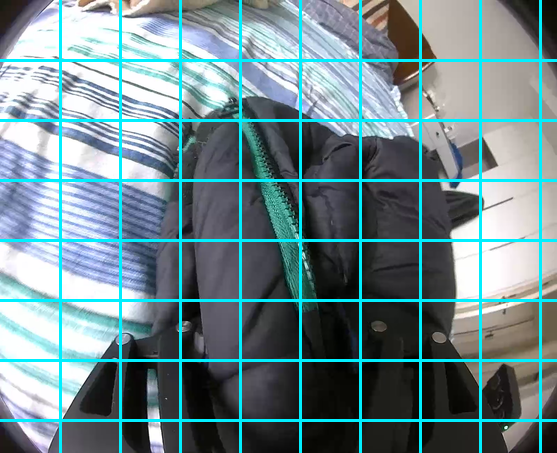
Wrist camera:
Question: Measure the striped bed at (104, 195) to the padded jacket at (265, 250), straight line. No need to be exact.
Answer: roughly 11 cm

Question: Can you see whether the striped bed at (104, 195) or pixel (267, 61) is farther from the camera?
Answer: pixel (267, 61)

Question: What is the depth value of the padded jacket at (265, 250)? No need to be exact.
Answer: roughly 8 cm

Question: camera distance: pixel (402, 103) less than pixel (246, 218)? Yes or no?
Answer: no

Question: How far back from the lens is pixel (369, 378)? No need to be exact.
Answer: roughly 5 cm

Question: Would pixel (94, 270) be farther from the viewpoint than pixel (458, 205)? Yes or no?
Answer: no

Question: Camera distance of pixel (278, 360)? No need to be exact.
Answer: roughly 6 cm

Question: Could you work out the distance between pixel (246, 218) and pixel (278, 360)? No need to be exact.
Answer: roughly 6 cm

